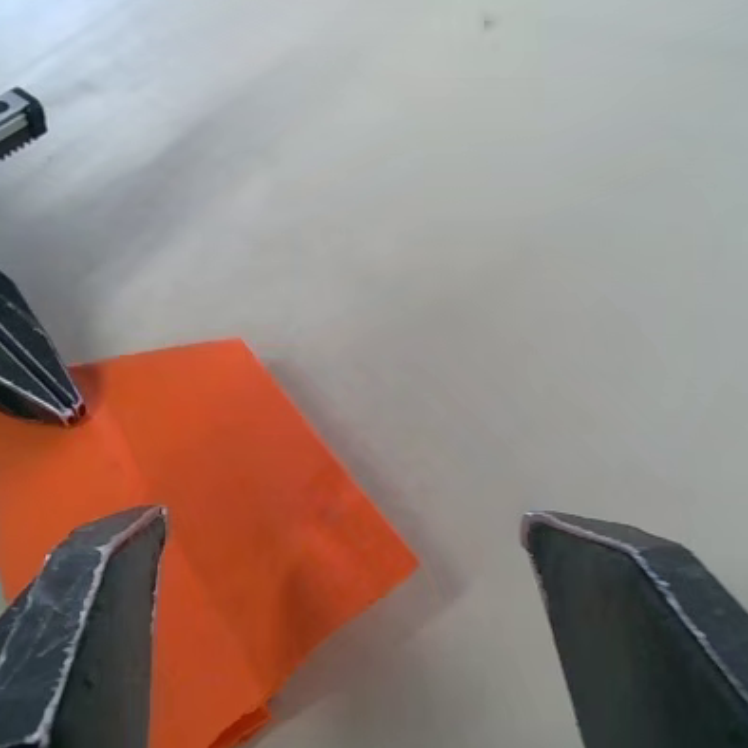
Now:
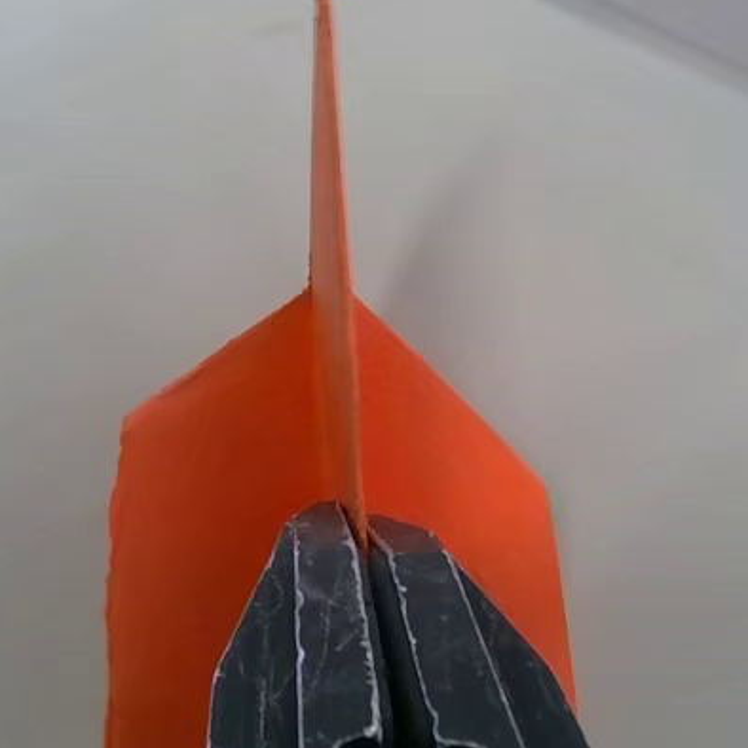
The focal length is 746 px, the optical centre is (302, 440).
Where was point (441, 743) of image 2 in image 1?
on the gripper
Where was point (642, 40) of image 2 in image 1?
out of view
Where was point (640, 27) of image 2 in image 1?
out of view
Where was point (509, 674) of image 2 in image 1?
on the gripper
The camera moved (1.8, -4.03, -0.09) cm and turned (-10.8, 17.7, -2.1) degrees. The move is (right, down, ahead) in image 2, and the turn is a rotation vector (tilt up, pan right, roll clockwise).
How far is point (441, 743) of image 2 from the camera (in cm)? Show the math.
Same point in image 1: it moves with the camera, so can't triangulate
Depth ≈ 5.8 cm
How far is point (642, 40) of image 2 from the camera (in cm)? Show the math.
Same point in image 1: out of view, so can't triangulate
Depth ≈ 21.4 cm
